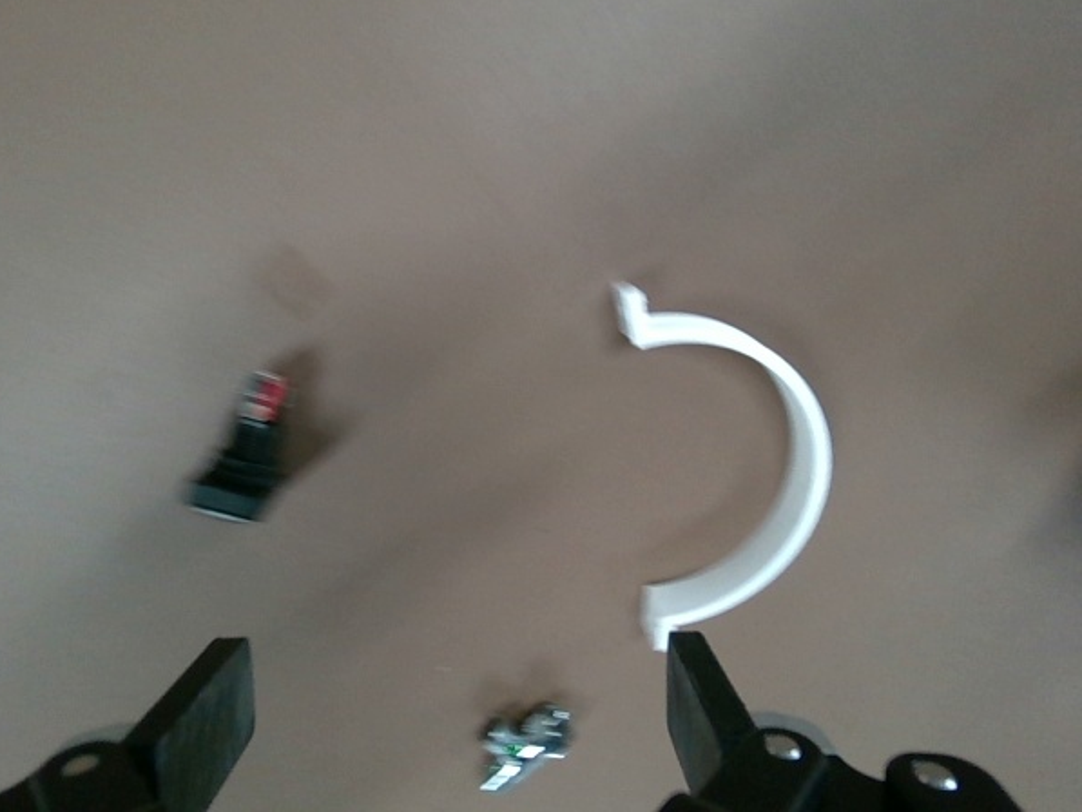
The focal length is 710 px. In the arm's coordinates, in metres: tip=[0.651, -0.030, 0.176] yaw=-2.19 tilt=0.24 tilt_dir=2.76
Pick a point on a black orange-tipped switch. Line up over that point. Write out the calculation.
Black orange-tipped switch: at (251, 448)
Where the gripper would land: (462, 395)
Offset right in the image ≈ -0.093 m
Offset up in the image ≈ -0.010 m
Image right, in the arm's axes = (cos(yaw), sin(yaw)) = (cos(-2.19), sin(-2.19)) = (-0.580, -0.814)
Image up, in the arm's axes = (-sin(yaw), cos(yaw)) = (0.814, -0.580)
Move = offset right · image right + offset up · image up = -0.093 · (-0.580, -0.814) + (-0.010) · (0.814, -0.580) = (0.046, 0.082) m
New position = tip + move = (0.651, -0.030) + (0.046, 0.082) = (0.697, 0.052) m
Length of the move = √(0.046² + 0.082²) = 0.094 m
Lined up already (within 0.02 m)? 0.094 ≥ 0.02, so no
